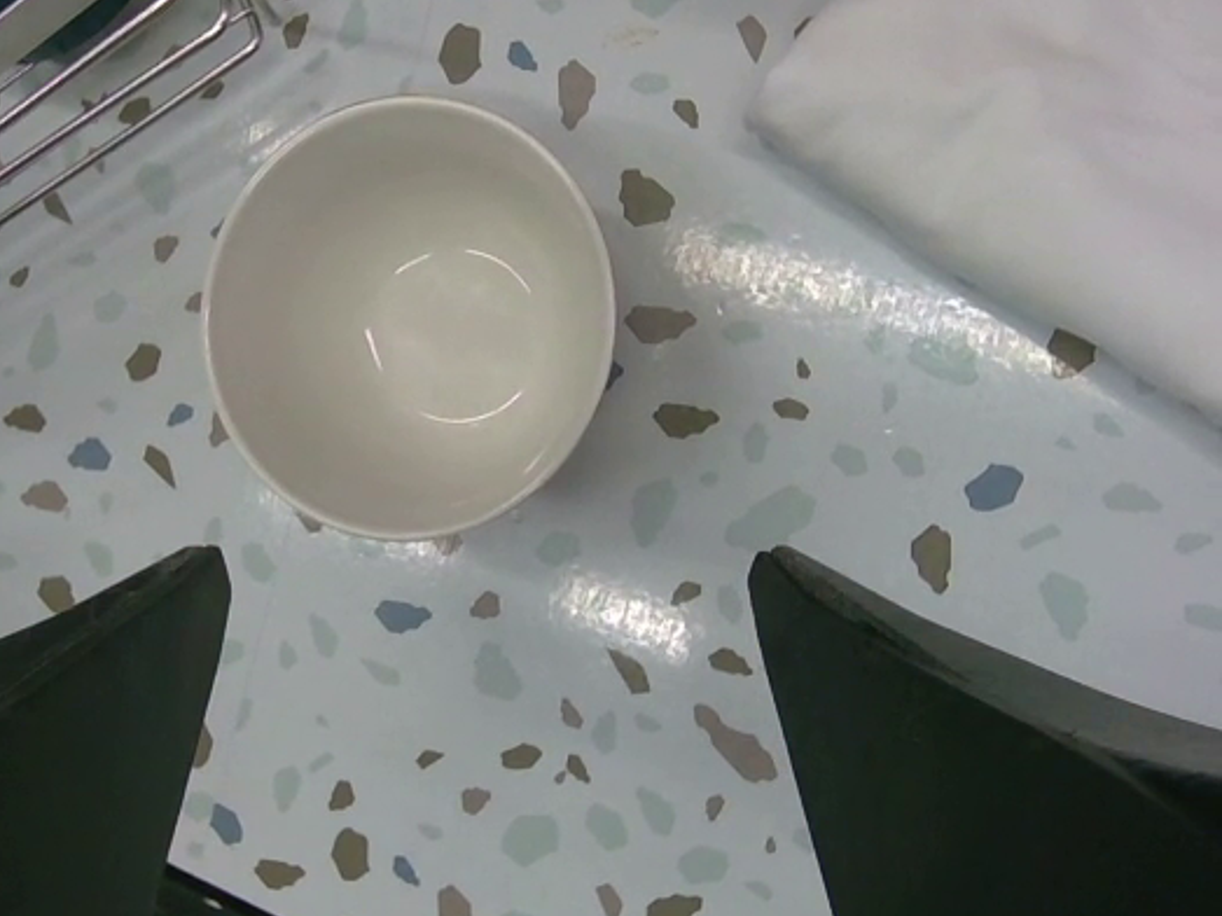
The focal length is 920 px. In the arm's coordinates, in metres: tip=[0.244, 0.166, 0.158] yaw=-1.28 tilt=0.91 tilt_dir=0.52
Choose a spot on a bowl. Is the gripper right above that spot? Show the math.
Bowl: pixel (410, 290)
Where the gripper would land: (621, 512)
Error right in the image ≈ -0.069 m
Error up in the image ≈ 0.073 m
Image right, in the arm's axes = (cos(yaw), sin(yaw)) = (cos(-1.28), sin(-1.28)) = (0.287, -0.958)
Image up, in the arm's axes = (-sin(yaw), cos(yaw)) = (0.958, 0.287)
Move = error right × image right + error up × image up = -0.069 × (0.287, -0.958) + 0.073 × (0.958, 0.287) = (0.050, 0.087) m
Target = tip + move = (0.244, 0.166) + (0.050, 0.087) = (0.294, 0.253) m
Length of the move = √(0.050² + 0.087²) = 0.100 m
Lined up (within 0.02 m)? 0.100 ≥ 0.02, so no
